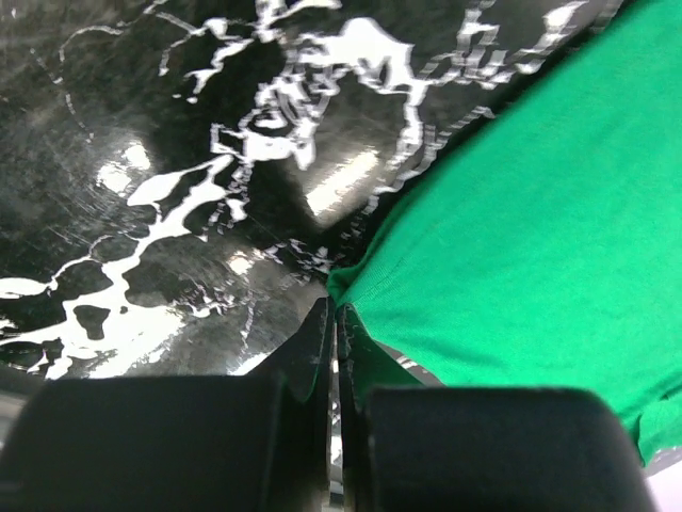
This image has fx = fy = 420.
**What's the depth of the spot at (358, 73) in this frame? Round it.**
0.11m

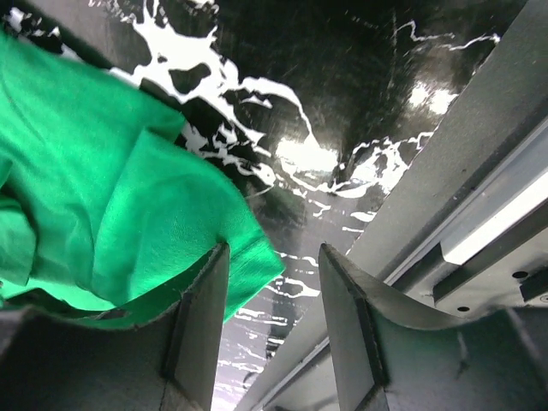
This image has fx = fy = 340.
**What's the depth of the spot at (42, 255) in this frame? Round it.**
0.23m

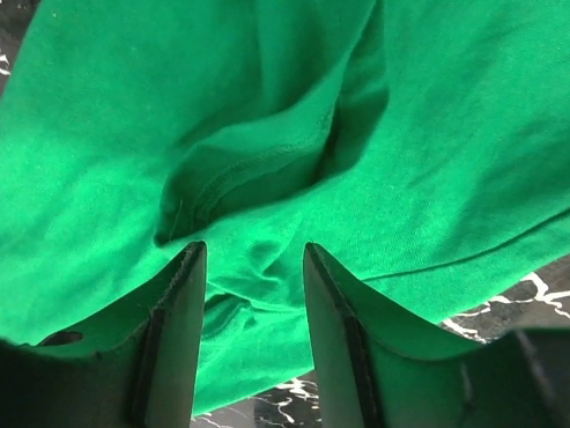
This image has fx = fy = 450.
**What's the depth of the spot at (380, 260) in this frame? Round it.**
0.19m

